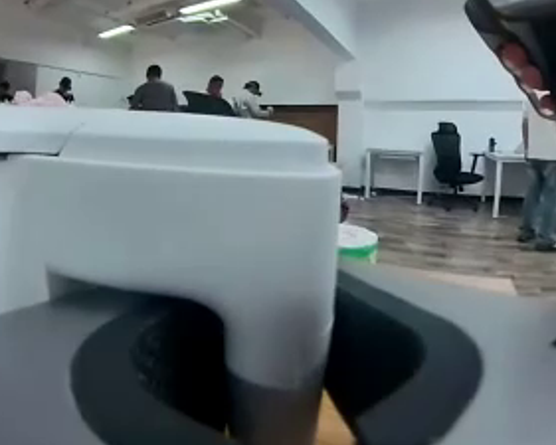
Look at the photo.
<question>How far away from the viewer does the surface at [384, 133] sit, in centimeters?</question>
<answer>425.1 cm</answer>
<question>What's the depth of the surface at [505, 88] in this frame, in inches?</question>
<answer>132.1 in</answer>
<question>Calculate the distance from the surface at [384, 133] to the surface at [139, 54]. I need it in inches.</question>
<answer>211.4 in</answer>
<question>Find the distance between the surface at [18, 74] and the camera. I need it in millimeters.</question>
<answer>4123 mm</answer>
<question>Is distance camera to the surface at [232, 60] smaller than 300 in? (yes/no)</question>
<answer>Yes</answer>
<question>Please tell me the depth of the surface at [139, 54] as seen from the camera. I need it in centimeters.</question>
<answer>539.9 cm</answer>
